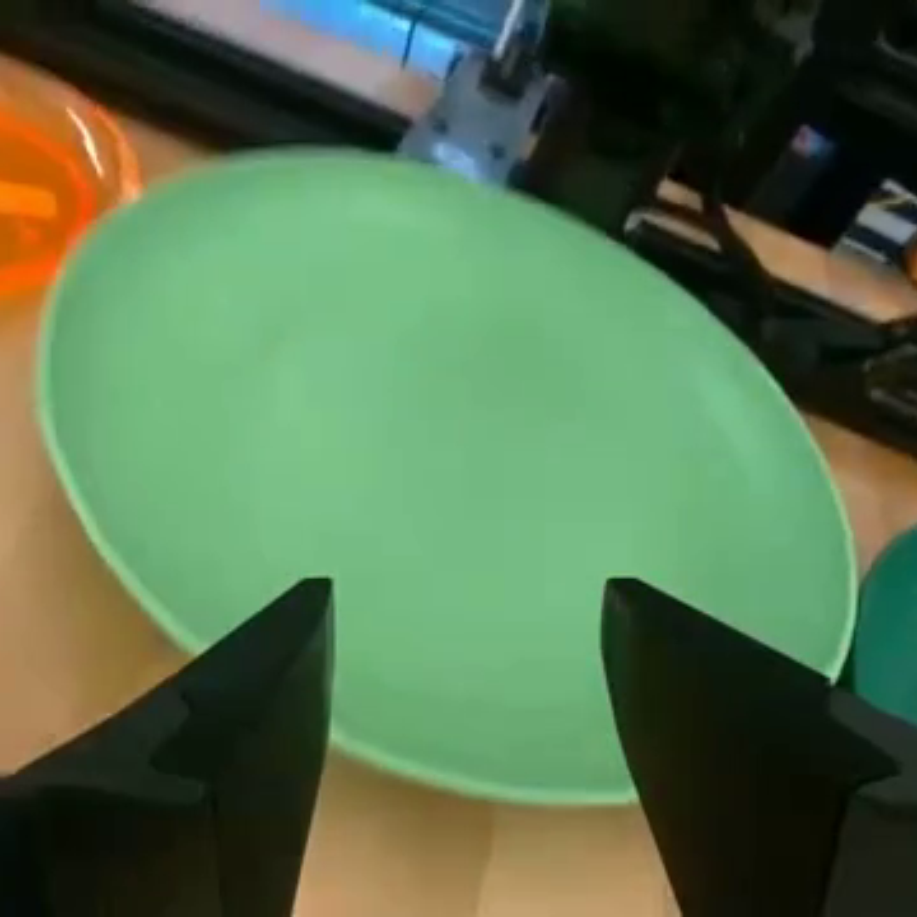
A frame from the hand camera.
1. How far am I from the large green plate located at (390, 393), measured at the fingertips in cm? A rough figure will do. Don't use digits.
seventeen centimetres
